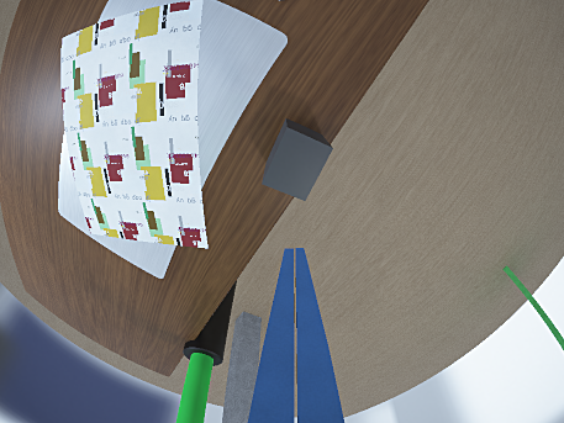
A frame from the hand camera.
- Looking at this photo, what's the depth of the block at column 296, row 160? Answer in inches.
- ~7.5 inches
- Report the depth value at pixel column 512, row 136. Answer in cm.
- ~101.1 centimeters
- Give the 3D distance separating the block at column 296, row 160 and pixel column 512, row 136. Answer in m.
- ~1.795 meters
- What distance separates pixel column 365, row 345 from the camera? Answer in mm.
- ~2043 millimeters
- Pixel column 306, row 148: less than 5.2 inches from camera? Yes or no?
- no
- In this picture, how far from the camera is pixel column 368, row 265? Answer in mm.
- ~1486 millimeters
